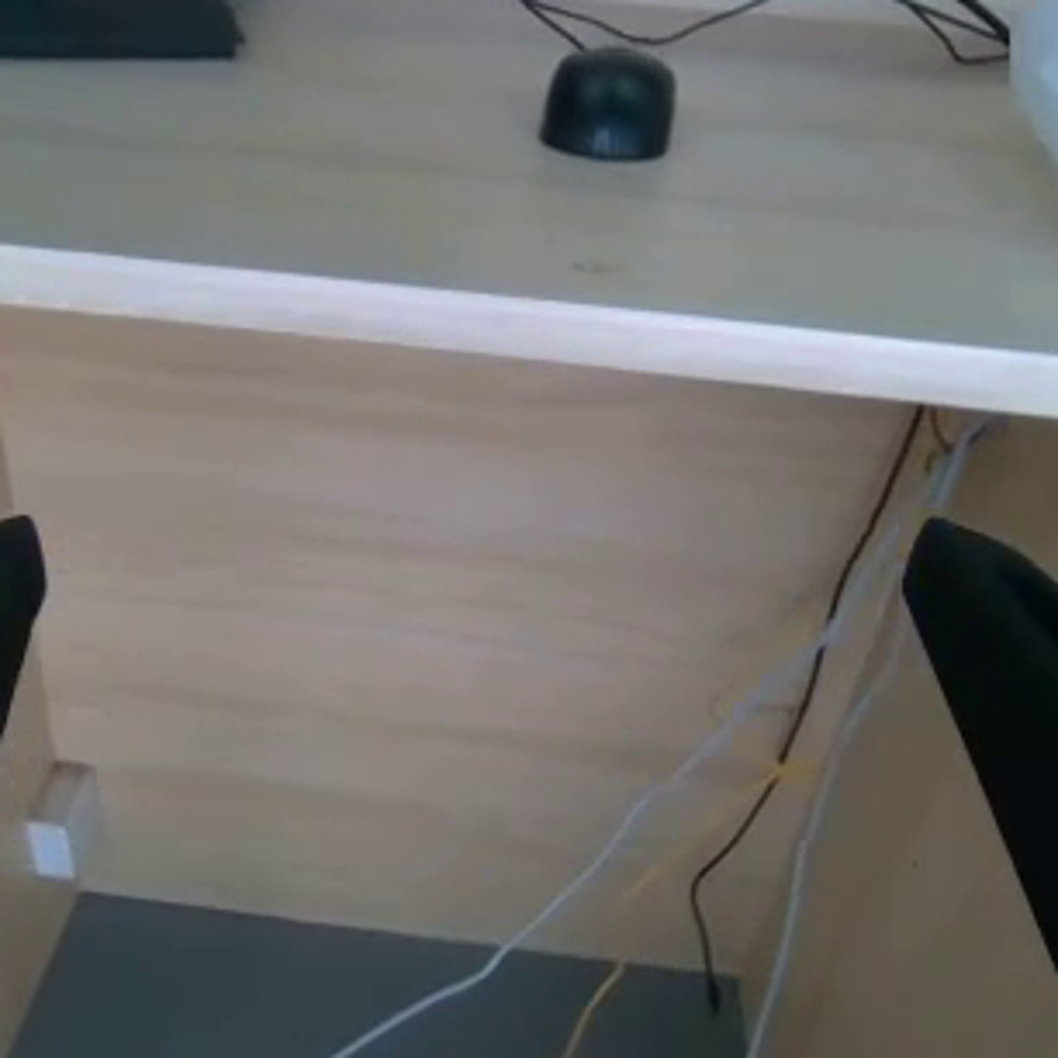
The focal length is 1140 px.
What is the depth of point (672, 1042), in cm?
110.6
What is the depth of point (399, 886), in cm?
117.1
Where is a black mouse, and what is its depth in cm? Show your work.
Location: (613, 91)
Edges: (548, 103), (672, 103)
Span in pixels = 672 - 548 = 124 px
Real span ≈ 4.7 cm
Depth = focal length · real span / span in pixels = 1140 · 4.7 / 124 = 43.2 cm
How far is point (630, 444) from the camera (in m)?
0.827
